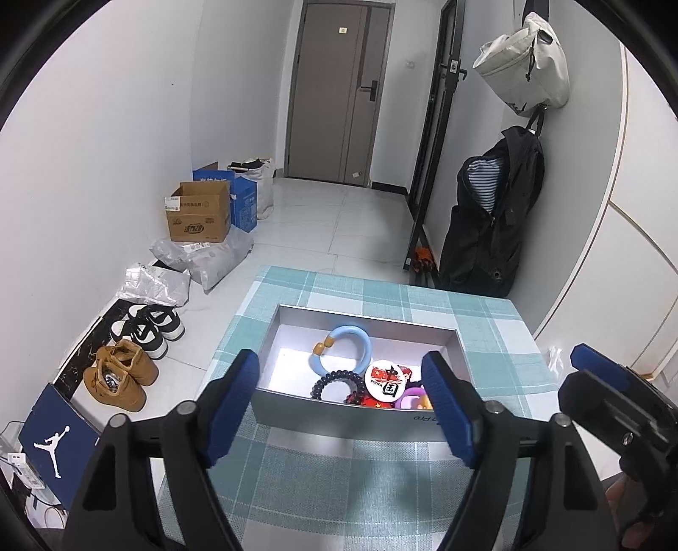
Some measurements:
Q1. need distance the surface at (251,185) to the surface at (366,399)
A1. 1317 millimeters.

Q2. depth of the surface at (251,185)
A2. 1261 millimeters.

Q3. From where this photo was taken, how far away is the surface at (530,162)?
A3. 405 millimeters.

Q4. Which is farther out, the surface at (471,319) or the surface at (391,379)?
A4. The surface at (471,319).

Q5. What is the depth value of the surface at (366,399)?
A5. 226 millimeters.

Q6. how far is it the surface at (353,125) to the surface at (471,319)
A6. 2349 millimeters.

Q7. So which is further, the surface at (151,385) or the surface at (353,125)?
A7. The surface at (353,125).

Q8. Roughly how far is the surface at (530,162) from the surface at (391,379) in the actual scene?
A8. 544 millimeters.

